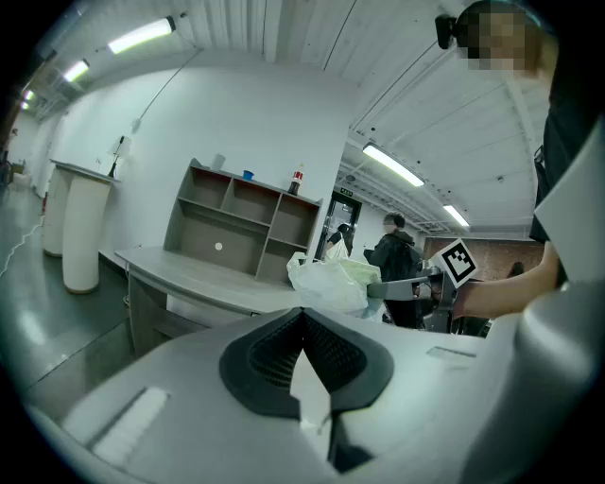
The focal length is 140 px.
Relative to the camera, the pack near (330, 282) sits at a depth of 181mm.
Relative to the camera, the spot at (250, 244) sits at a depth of 919mm.
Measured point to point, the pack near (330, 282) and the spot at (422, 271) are 187mm apart.
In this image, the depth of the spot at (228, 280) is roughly 683mm.
